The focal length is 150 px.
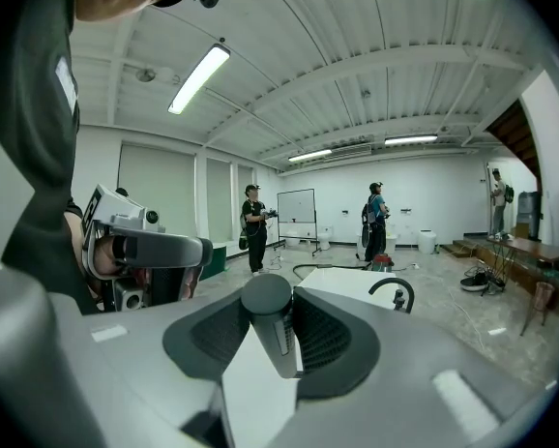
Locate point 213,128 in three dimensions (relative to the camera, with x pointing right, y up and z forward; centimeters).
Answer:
(-136.7, 197.3, 251.6)

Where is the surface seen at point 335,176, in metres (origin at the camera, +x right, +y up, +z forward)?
(1.841, 1.548, 4.526)

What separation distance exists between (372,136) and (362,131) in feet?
2.47

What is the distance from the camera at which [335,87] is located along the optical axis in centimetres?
158.6

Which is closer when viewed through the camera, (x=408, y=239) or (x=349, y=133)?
(x=349, y=133)

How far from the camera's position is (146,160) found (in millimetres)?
2152

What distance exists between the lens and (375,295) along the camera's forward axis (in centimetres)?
101.1

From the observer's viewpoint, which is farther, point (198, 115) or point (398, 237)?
point (398, 237)

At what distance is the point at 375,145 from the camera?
3.50 m

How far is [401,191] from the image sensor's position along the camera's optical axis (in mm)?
3465

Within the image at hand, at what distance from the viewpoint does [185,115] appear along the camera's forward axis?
1931mm

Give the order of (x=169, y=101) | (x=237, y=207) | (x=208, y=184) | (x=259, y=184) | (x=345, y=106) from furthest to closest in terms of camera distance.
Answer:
(x=259, y=184) → (x=237, y=207) → (x=208, y=184) → (x=345, y=106) → (x=169, y=101)

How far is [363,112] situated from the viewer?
2.12 metres

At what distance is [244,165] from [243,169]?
0.427 ft

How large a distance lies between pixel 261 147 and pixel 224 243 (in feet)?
9.24

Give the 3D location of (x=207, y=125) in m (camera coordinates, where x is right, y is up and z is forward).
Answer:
(-1.435, 1.960, 2.379)

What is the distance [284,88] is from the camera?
5.142ft

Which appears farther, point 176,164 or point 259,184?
point 259,184

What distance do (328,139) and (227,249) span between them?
145.81 inches

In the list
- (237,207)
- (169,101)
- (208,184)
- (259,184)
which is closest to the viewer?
(169,101)

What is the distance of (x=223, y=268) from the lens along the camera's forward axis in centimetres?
294.5

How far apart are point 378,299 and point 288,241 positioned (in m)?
4.25

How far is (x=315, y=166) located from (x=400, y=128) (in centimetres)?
267.8
